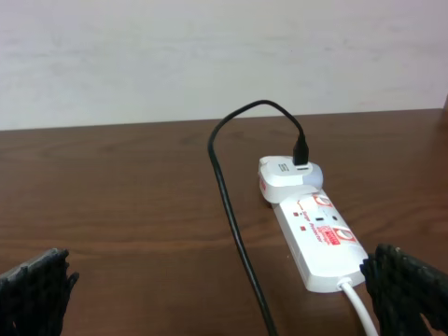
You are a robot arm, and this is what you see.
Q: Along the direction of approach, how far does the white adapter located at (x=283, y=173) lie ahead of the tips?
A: ~238 millimetres
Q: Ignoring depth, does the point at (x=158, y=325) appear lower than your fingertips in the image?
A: yes
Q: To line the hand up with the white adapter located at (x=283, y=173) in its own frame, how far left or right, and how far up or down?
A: 80 millimetres to the right; 78 millimetres down
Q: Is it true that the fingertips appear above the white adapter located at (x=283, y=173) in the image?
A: no
